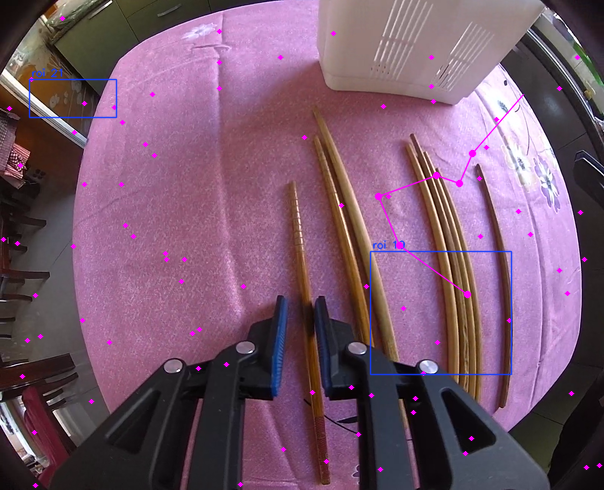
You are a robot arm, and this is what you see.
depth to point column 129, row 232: 13.4 cm
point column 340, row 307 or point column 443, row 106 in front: point column 340, row 307
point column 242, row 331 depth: 12.7 cm
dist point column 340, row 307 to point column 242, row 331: 5.9 cm
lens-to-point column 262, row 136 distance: 14.3 cm
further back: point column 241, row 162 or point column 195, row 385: point column 241, row 162
